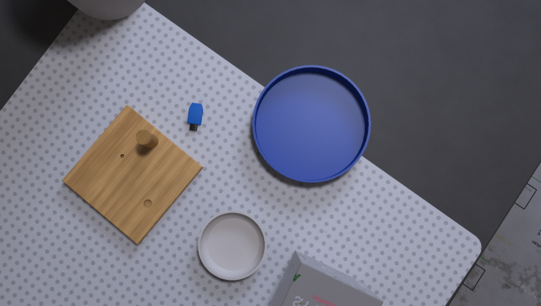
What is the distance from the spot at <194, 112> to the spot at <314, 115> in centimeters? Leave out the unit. 12.6
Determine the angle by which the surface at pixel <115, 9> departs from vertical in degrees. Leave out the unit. 4
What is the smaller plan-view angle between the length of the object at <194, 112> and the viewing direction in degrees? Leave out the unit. 8
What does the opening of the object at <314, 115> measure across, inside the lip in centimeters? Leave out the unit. 11.7
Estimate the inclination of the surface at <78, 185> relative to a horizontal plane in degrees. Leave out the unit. 0
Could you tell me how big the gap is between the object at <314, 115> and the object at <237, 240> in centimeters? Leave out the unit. 5.2
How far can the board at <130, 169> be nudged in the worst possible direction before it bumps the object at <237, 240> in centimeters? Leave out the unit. 4.1
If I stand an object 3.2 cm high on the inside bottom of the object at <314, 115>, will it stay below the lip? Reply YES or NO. NO
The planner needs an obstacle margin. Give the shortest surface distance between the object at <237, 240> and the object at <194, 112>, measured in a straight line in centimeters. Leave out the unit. 9.0
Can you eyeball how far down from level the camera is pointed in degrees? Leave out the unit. 85
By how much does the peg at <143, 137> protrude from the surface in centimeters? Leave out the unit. 3.7
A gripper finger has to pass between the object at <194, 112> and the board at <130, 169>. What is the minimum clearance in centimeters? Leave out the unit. 2.1
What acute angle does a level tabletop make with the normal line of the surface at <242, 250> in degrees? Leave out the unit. 90
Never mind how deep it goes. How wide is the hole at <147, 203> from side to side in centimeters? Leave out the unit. 0.9
